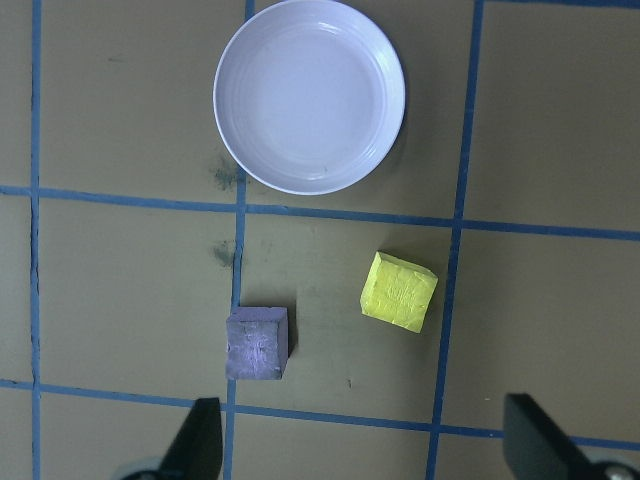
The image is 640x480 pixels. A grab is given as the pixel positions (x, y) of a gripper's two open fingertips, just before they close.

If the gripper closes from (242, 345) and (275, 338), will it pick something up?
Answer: No

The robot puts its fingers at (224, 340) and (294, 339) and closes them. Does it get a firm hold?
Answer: Yes

